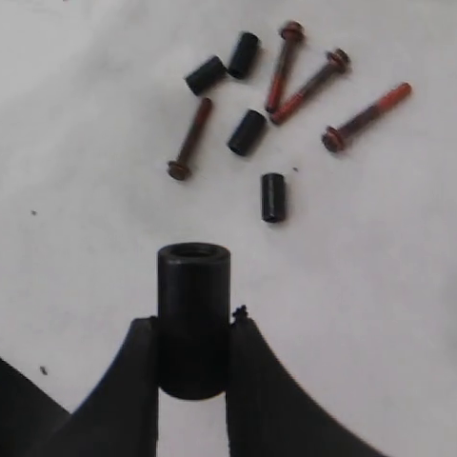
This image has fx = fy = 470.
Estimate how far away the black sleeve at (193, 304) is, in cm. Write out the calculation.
Actual size ≈ 3.7 cm
Edge pixels: (193, 243), (193, 400)
Apparent size = 400 − 243 = 157 px
Distance from the camera = focal length × actual size / apparent size = 470 × 3.7 / 157 = 11.1 cm
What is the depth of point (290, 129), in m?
0.381
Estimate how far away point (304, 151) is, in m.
0.372
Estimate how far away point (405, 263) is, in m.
0.326
